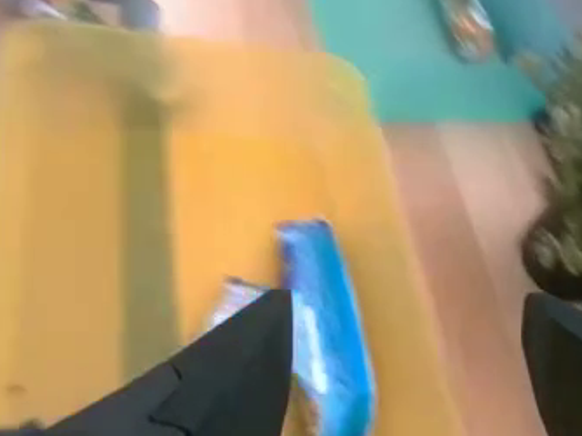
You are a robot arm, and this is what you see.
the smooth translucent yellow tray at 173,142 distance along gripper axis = 9.6 in.
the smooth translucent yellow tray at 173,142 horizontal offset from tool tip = Left by 4.8 in.
